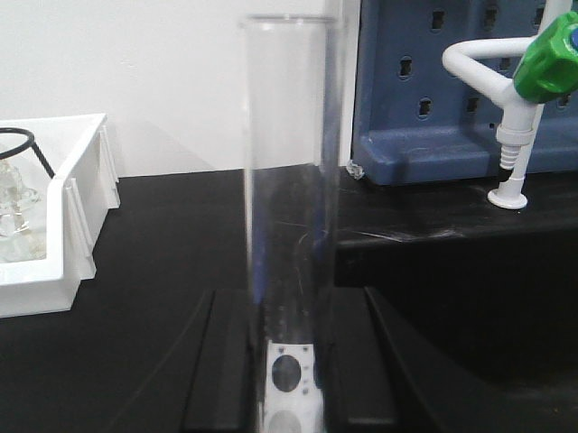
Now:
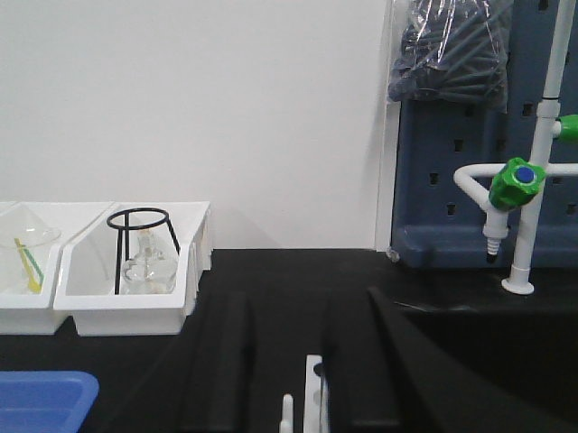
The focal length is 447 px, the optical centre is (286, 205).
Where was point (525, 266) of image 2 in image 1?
[520, 174]
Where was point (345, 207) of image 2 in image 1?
[292, 111]
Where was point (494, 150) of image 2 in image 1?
[481, 24]
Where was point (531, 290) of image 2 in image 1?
[524, 202]
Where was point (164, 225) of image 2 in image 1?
[29, 152]
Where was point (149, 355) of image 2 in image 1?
[21, 348]
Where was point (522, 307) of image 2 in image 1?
[516, 225]
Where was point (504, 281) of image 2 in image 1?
[491, 194]
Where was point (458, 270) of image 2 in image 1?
[435, 183]
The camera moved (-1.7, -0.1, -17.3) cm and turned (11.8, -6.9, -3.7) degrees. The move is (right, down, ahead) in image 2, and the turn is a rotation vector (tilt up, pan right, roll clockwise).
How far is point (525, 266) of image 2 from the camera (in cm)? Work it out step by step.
Match in image 1: (520, 174)
Lens distortion: small
Without the rotation = (520, 174) rotated by (-11.8, 6.9, 3.7) degrees = (595, 286)
Disparity in x = 595 - 525 = 70 px
Pixels from centre = 595 - 286 = 309 px
Depth = (focal length * move right - pixels from centre * move ahead) / disparity = (447 * (-1.7) - 309 * (-17.3)) / 70 = (-759.9 - (-5345.7)) / 70 = 4585.8 / 70 = 65.5 cm
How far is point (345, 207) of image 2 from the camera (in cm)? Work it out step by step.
Match in image 1: (292, 111)
Lens distortion: small
Without the rotation = (292, 111) rotated by (-11.8, 6.9, 3.7) degrees = (349, 206)
Disparity in x = 349 - 345 = 4 px, too small to triangulate
Estimated depth ≈ 79.2 cm
